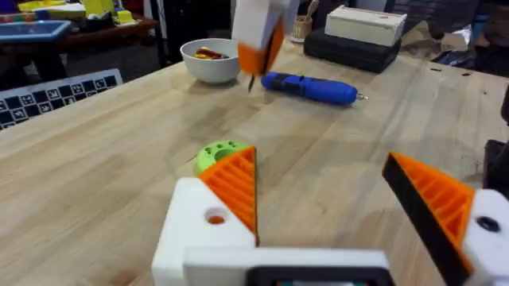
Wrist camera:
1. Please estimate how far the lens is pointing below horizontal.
36°
